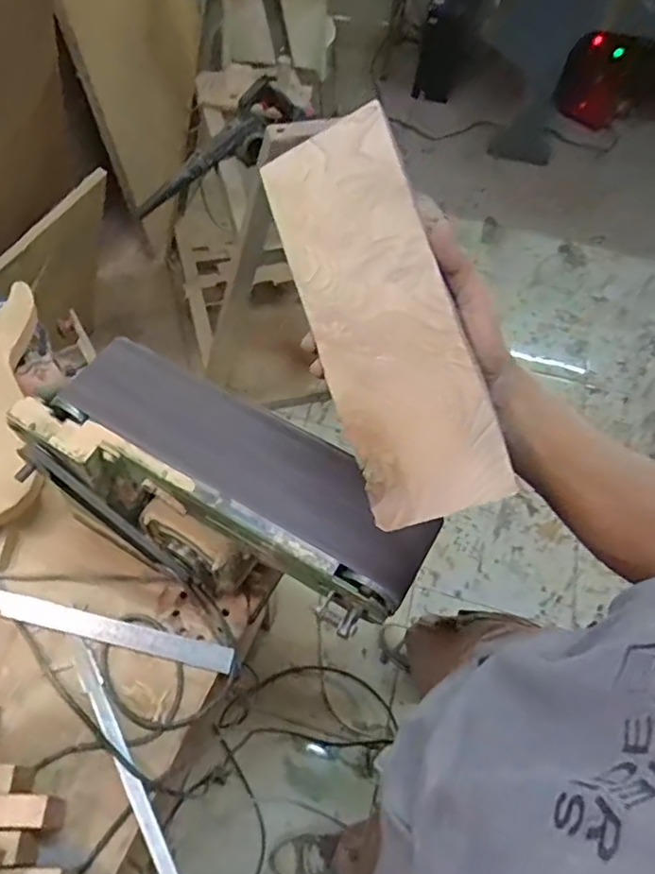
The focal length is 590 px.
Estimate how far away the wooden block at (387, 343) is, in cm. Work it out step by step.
Endpoints: (316, 131), (452, 515)
Physical span: about 29.5 cm
Span in pixels = sqrt((452 - 316)^2 + (515 - 131)^2) = 407 px
Distance = focal length * physical span / span in pixels = 590 * 29.5 / 407 = 42.8 cm
